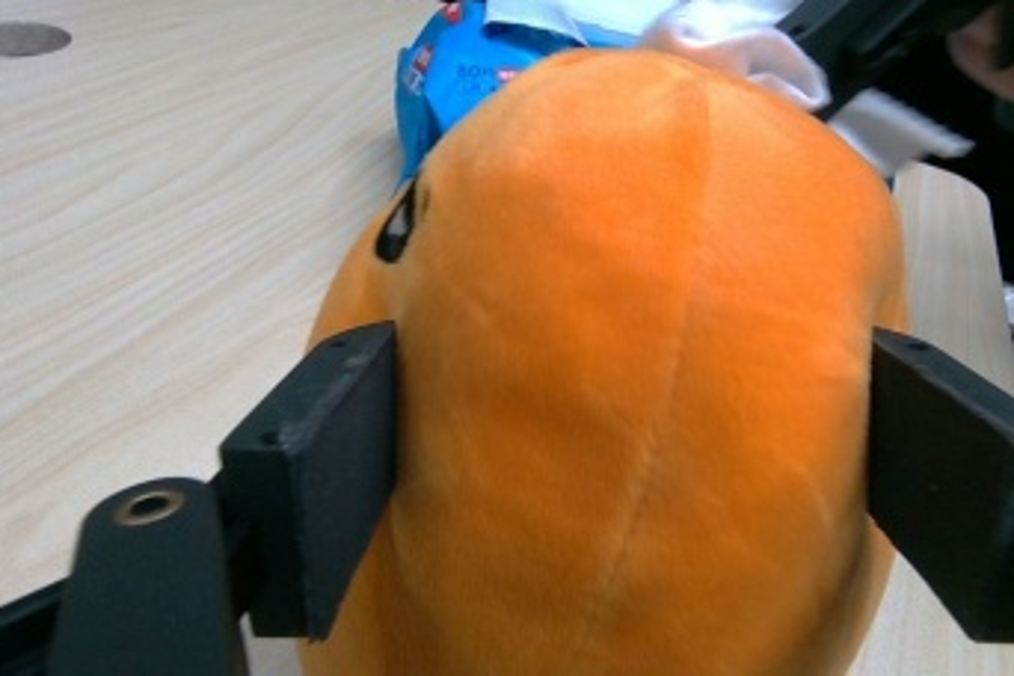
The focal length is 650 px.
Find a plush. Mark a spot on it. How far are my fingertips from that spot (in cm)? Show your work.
Where the fingertips would meet: pixel (615, 363), depth ≈ 11.4 cm
Plush: pixel (627, 265), depth ≈ 6.8 cm
Forward = object depth - fingertip depth = 6.8 - 11.4 = -4.6 cm
Right of the fingertips ≈ -0.3 cm
Down from the fingertips ≈ -1.3 cm
Distance = √(forward² + right² + down²) = √((-4.6)² + (-0.3)² + (-1.3)²) = 4.8 cm
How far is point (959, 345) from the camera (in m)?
0.275
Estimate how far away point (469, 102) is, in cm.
22.3
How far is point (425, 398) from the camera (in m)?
0.077
